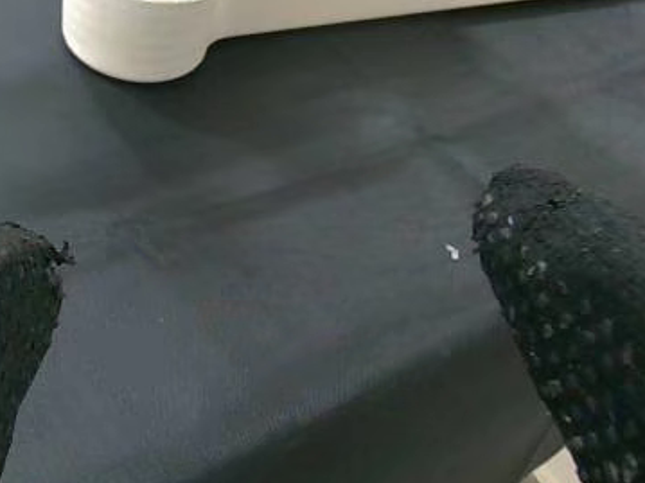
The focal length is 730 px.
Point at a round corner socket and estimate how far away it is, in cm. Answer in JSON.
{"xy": [142, 36], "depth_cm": 23.5}
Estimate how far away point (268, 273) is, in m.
0.203
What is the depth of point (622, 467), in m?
0.071
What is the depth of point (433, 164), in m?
0.255
